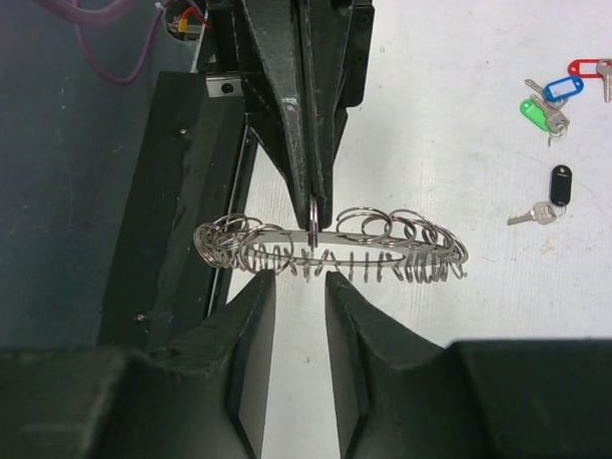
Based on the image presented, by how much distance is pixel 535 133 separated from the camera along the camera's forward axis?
45.9 centimetres

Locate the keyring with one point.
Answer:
(389,241)

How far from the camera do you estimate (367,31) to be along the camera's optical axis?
0.583 feet

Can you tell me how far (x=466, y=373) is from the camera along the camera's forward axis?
0.032m

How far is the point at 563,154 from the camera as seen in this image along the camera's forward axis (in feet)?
1.477

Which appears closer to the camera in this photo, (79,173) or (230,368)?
(230,368)

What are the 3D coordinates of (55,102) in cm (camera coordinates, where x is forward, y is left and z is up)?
(55.9, 35.8, 18.1)

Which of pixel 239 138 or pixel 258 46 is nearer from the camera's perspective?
pixel 258 46

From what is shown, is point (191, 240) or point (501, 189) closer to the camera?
point (501, 189)

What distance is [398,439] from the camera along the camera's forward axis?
0.164 feet

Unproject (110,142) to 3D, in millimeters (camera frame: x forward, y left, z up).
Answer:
(533, 265, 118)

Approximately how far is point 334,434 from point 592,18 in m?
0.579

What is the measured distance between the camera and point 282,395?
1.435 feet

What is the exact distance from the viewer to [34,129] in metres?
0.555

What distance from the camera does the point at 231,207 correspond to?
49.2 cm

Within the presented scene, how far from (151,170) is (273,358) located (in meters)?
0.285

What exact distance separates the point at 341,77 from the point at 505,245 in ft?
1.202

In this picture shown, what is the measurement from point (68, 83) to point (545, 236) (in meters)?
0.659
